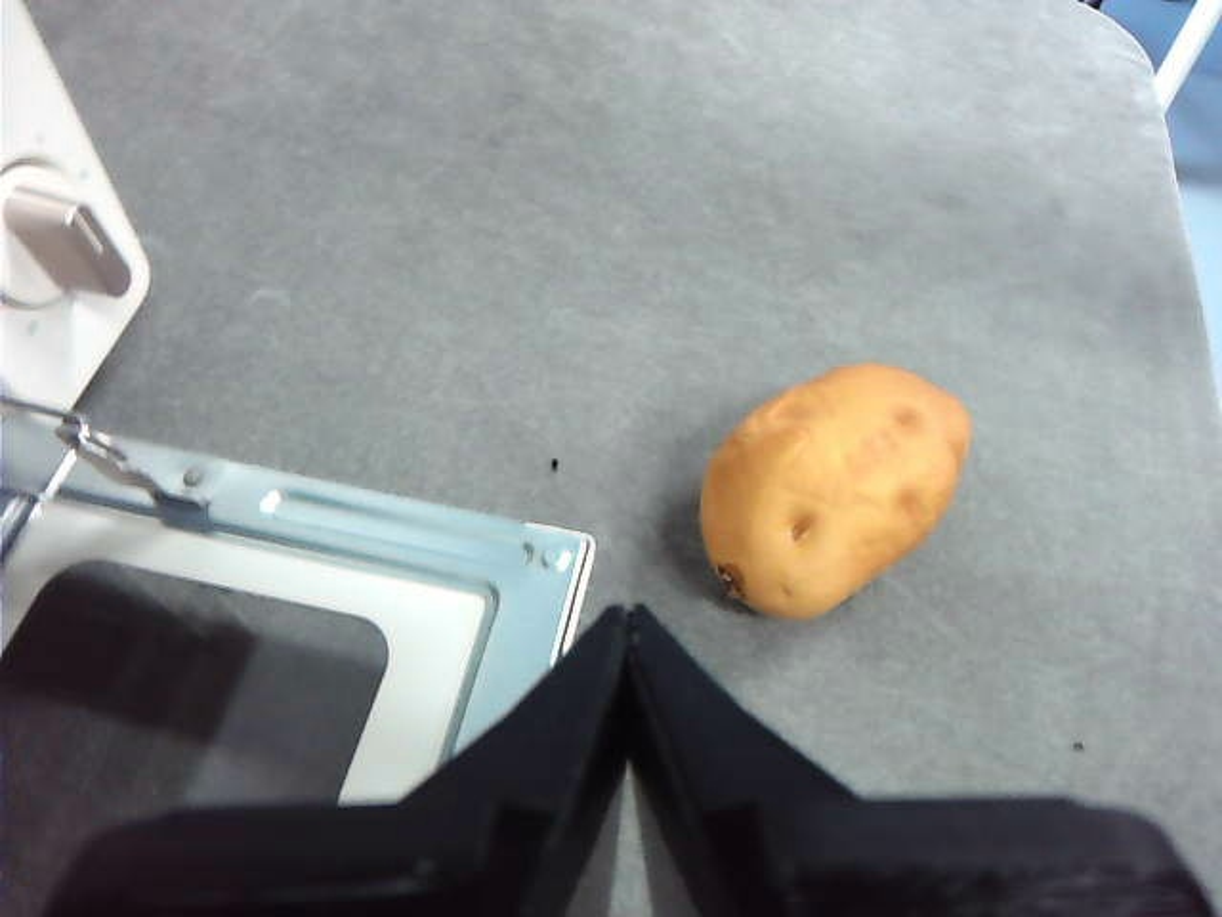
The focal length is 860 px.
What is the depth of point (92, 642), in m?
0.230
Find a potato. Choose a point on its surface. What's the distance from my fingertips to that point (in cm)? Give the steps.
Where the fingertips would meet: at (632, 667), depth ≈ 12.3 cm
Potato: at (835, 491), depth ≈ 24.0 cm
Forward = object depth − fingertip depth = 24.0 − 12.3 = 11.7 cm
Right of the fingertips ≈ 5.7 cm
Down from the fingertips ≈ -2.1 cm
Total distance = √(forward² + right² + down²) = √(11.7² + 5.7² + (-2.1)²) = 13.2 cm
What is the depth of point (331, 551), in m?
0.225
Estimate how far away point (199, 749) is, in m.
0.222
